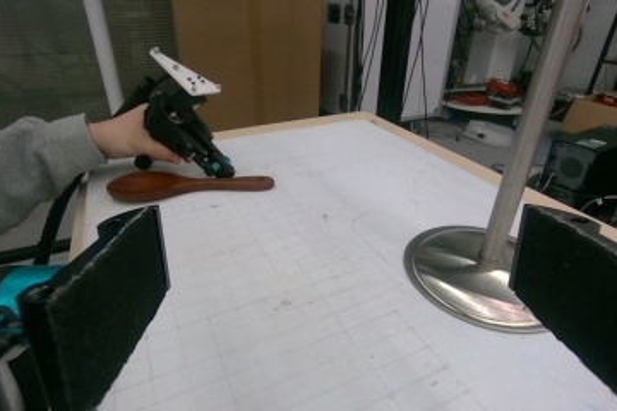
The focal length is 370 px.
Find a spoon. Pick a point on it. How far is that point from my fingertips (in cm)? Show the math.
Where the fingertips would meet: at (327, 226), depth ≈ 11.2 cm
Spoon: at (184, 182), depth ≈ 49.7 cm
Ahead = object depth − fingertip depth = 49.7 − 11.2 = 38.5 cm
Right of the fingertips ≈ -16.0 cm
Down from the fingertips ≈ -3.7 cm
Straight-line distance = √(ahead² + right² + down²) = √(38.5² + (-16.0)² + (-3.7)²) = 41.9 cm
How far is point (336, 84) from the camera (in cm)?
254.3
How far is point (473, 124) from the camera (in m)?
2.868
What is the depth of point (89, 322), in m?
0.061
